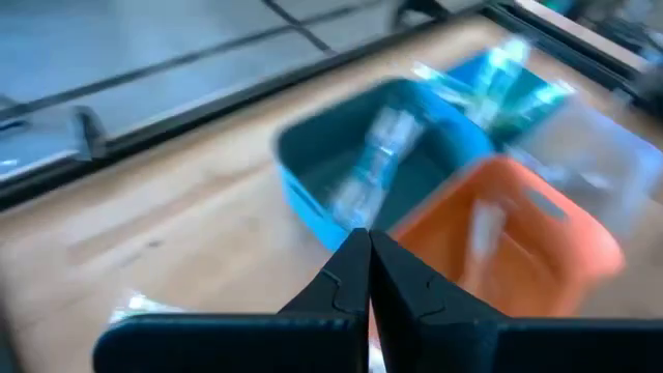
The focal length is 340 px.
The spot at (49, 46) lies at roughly 166 cm from the camera.
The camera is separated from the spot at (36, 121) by 138 cm.
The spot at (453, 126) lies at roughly 38 cm from the camera.
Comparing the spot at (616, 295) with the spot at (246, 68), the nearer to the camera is the spot at (616, 295).
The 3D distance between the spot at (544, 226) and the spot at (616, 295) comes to 12 cm.
